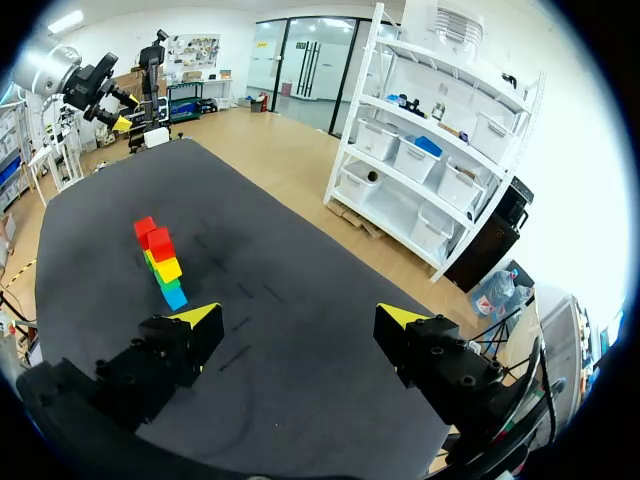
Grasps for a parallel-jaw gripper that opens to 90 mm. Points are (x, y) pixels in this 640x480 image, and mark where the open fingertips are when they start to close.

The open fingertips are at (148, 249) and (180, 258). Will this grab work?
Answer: No

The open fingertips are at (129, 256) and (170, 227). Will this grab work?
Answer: Yes

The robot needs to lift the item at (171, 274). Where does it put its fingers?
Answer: [[140, 259], [176, 238]]

